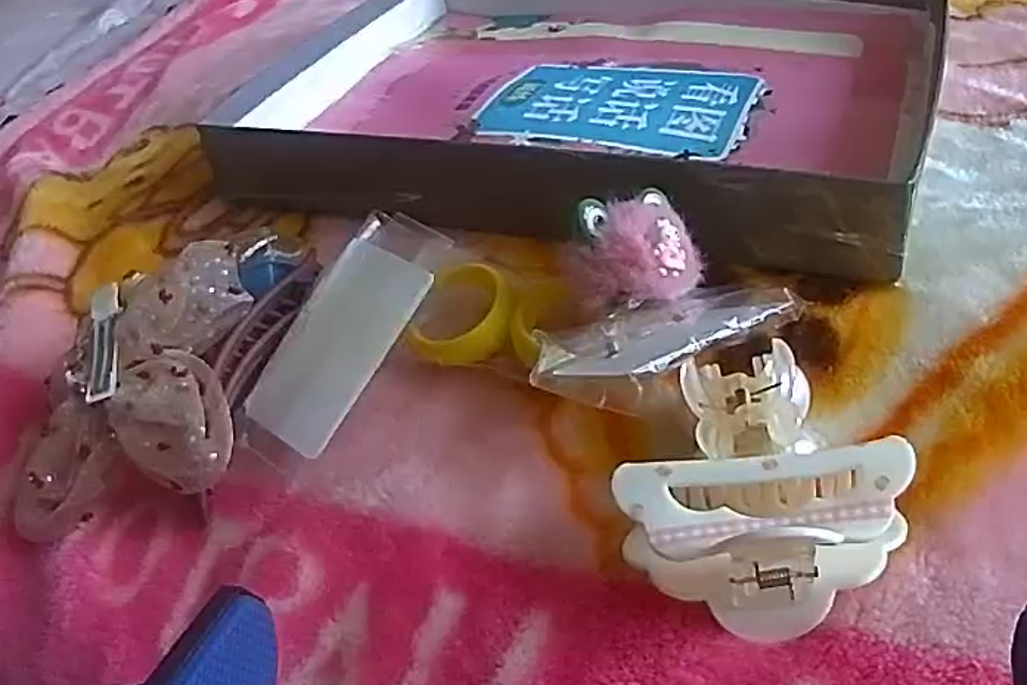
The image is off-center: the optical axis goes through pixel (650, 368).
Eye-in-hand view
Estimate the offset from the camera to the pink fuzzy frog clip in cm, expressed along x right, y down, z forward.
[-0.3, -2.8, 26.3]
